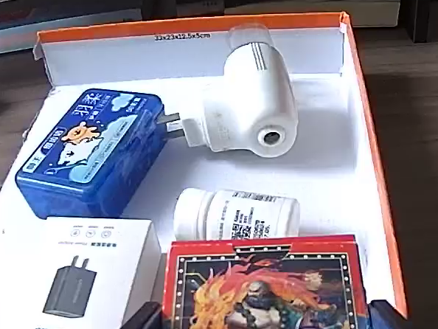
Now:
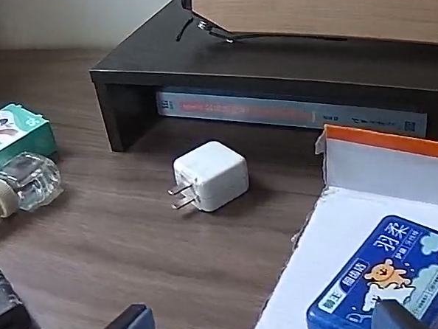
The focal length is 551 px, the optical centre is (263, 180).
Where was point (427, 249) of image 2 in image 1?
[116, 107]
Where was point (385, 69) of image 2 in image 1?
out of view
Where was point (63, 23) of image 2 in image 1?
out of view
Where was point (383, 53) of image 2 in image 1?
out of view
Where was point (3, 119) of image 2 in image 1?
out of view
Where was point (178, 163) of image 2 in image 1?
out of view
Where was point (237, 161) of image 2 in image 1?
out of view
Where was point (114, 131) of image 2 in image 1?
out of view
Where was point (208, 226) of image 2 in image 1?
out of view
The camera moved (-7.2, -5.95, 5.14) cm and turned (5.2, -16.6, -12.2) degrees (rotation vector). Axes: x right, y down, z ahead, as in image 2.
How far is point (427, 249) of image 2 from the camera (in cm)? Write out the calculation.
Same point in image 1: (116, 107)
Lens distortion: too large to triangulate
Depth ≈ 28.6 cm
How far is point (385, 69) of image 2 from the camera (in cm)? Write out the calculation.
Same point in image 1: out of view, so can't triangulate
Depth ≈ 37.2 cm
